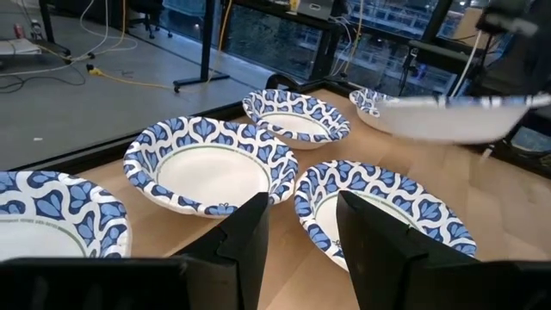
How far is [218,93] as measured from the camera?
2635mm

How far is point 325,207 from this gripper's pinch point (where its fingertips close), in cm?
21.5

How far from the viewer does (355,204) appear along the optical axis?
0.091m

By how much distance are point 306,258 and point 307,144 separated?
20.0 centimetres

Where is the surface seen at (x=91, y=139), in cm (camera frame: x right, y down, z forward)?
(-110.4, -11.1, 163.7)

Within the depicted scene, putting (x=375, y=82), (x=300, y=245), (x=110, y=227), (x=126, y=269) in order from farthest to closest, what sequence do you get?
(x=375, y=82)
(x=300, y=245)
(x=110, y=227)
(x=126, y=269)

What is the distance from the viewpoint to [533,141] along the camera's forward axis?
636mm

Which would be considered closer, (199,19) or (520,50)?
(520,50)

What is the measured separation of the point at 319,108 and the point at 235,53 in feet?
10.767

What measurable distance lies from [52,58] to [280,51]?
2.236 m

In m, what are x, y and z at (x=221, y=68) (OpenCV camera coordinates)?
(-0.663, -1.050, 3.269)

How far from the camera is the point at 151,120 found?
1967 millimetres

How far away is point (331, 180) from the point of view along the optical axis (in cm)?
33.7

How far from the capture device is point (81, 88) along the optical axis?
2.144 metres

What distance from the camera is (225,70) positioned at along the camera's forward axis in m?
3.228

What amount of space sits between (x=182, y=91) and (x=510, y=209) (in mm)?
2492

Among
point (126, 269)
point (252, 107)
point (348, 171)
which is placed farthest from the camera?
point (252, 107)

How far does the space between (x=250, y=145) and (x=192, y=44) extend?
3.787 metres

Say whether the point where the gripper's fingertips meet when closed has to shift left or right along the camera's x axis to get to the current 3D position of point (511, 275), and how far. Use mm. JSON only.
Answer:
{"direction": "right", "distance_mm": 19}

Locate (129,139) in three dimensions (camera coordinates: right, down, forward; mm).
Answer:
(-182, -22, 339)

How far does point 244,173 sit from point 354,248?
0.274 metres

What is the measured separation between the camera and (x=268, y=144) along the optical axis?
1.189 ft

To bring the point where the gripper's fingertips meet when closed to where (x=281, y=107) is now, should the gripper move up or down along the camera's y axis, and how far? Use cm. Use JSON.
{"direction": "up", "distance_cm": 11.3}

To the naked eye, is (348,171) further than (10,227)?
Yes

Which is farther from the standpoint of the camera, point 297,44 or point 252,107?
point 297,44

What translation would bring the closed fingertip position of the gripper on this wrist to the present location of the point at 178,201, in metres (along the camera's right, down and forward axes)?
(-0.094, 0.017, 0.125)

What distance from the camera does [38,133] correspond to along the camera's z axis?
158.4 cm
